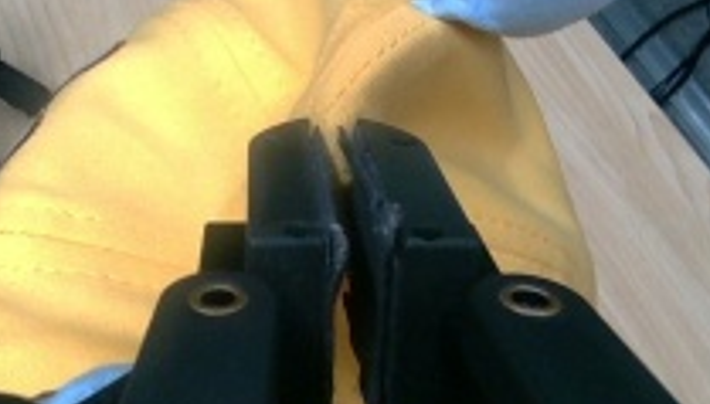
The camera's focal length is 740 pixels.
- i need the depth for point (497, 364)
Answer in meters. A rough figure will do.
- around 0.07 m
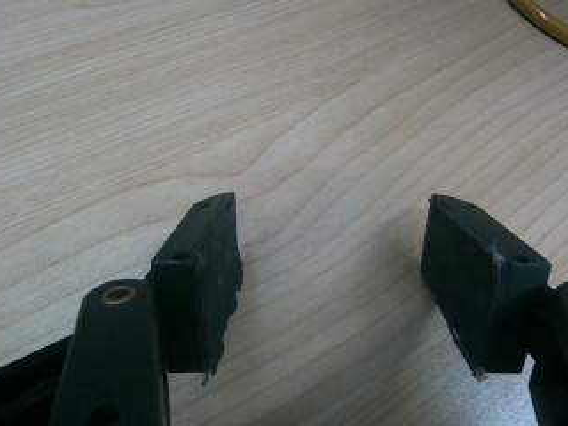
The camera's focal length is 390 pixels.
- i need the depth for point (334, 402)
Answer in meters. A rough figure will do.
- around 0.10 m
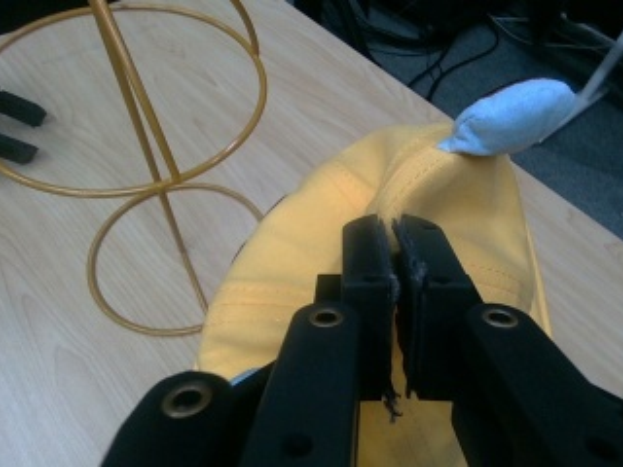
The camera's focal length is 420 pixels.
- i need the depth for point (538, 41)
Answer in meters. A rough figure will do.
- around 1.50 m
